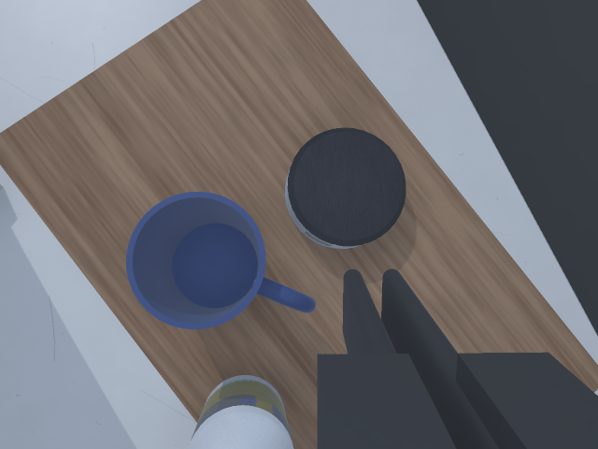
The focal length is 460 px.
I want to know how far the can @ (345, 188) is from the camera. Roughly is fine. 0.32 m.
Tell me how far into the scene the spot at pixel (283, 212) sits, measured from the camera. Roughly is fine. 0.35 m.
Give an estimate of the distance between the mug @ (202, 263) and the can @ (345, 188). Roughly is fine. 0.12 m.
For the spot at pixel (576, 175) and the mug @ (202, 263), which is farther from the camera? The spot at pixel (576, 175).
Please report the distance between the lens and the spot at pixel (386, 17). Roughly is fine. 0.38 m.
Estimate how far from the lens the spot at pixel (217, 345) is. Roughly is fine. 0.33 m.
